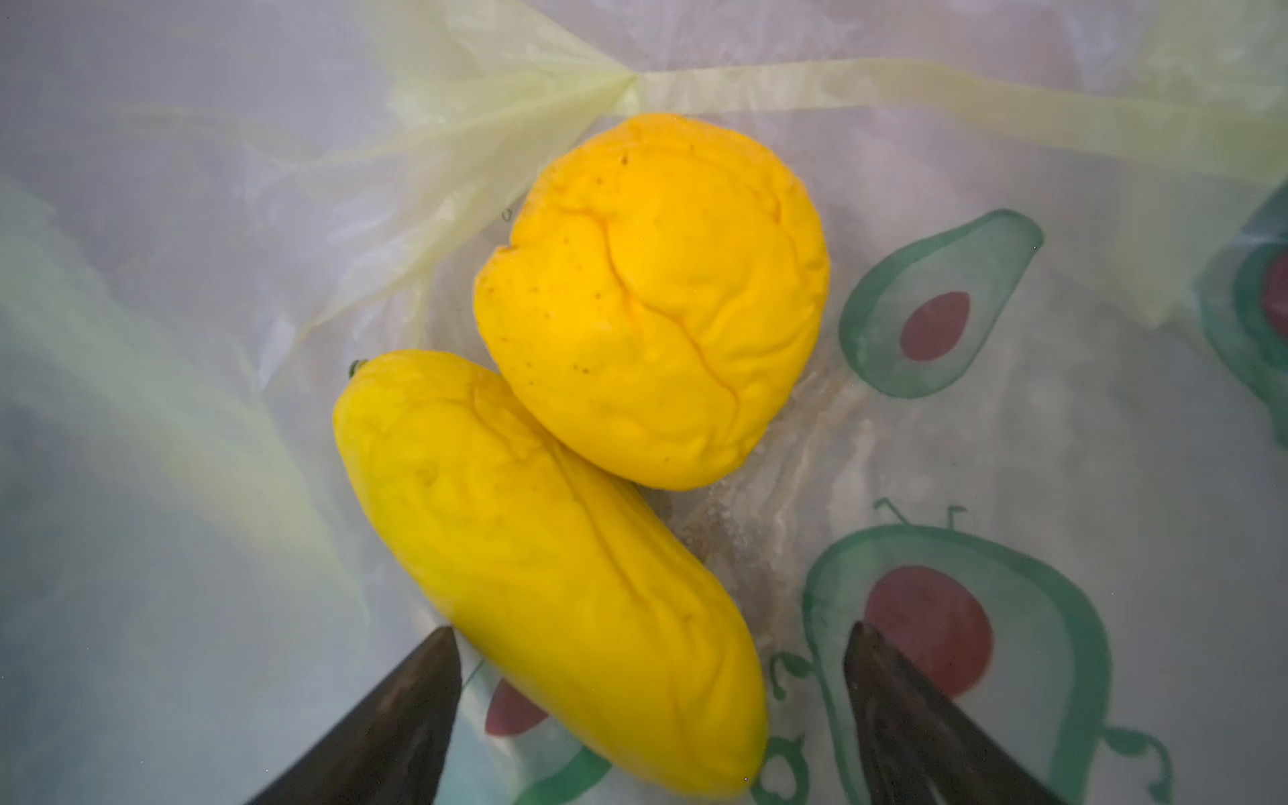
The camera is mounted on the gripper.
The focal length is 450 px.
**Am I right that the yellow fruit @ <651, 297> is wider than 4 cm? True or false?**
True

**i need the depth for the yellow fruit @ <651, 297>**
7.9 cm

